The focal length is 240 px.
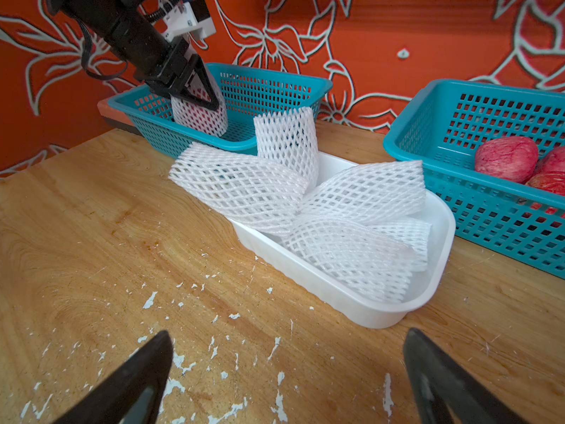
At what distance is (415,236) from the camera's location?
246mm

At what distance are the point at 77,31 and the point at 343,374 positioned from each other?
0.806m

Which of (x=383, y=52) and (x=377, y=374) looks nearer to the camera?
(x=377, y=374)

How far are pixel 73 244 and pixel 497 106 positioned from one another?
66.7 centimetres

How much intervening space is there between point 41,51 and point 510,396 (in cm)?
89.2

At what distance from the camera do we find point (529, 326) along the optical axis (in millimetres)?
226

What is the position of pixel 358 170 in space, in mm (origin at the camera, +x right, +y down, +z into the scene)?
(83, -42, 256)

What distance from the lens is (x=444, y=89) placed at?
1.276 feet

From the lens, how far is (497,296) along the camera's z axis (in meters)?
0.249

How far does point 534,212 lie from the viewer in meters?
0.217

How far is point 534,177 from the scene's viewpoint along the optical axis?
28.2 centimetres

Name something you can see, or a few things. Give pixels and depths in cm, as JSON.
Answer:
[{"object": "bench", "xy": [67, 239], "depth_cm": 35.6}]

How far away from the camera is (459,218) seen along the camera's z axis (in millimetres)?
274

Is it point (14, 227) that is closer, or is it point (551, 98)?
point (551, 98)

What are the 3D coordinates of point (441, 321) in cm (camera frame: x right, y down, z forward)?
(16.1, 10.3, 23.6)

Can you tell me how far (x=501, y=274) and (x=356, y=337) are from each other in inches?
7.30

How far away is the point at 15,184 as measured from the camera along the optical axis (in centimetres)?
47.1

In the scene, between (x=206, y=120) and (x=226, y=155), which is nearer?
(x=226, y=155)
